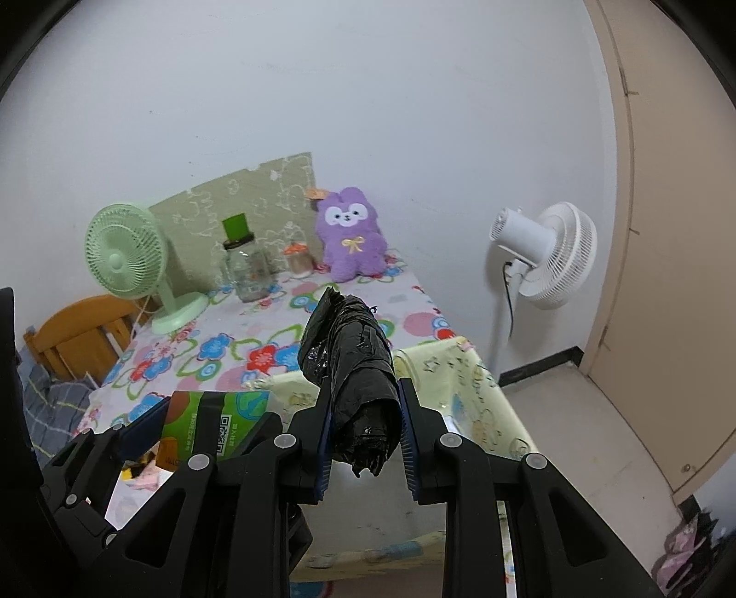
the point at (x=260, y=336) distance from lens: 0.462 m
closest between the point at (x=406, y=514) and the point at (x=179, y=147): The point at (x=406, y=514)
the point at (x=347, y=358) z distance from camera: 0.107 m
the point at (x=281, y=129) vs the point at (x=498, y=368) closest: The point at (x=281, y=129)
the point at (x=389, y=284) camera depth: 0.543 m
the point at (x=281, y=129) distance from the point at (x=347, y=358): 0.642 m
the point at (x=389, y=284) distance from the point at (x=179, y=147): 0.617 m
